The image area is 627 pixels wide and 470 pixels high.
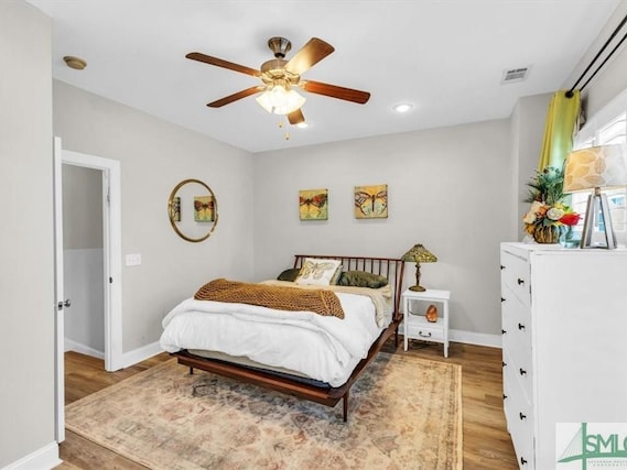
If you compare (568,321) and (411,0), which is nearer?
(568,321)

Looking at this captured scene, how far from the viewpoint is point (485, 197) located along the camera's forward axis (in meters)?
3.76

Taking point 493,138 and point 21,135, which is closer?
point 21,135

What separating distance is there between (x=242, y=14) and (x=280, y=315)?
211 centimetres

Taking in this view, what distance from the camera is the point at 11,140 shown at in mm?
1740

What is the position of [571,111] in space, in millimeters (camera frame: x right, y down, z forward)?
(2078, -995, 2418)

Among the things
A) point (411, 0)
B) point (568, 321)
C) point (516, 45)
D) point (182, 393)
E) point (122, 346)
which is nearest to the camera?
point (568, 321)

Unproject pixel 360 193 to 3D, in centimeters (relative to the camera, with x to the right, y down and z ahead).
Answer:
(69, -61, 440)

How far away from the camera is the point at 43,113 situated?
74.3 inches

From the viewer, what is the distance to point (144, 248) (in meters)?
3.49

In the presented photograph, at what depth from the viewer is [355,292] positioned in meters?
3.45

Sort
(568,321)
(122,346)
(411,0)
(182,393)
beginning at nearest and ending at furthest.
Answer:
(568,321)
(411,0)
(182,393)
(122,346)

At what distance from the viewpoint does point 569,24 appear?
1962 millimetres

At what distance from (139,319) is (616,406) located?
155 inches

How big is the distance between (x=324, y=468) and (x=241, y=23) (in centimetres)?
286

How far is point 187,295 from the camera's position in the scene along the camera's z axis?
403 cm

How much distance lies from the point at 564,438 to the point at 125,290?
147 inches

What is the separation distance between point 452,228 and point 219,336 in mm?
3074

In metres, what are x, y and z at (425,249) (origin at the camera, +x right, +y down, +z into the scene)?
(1.47, 0.19, 3.95)

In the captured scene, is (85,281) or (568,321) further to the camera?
(85,281)

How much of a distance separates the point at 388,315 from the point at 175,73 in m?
3.35

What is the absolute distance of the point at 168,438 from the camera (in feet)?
7.02

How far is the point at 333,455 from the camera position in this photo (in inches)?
77.4
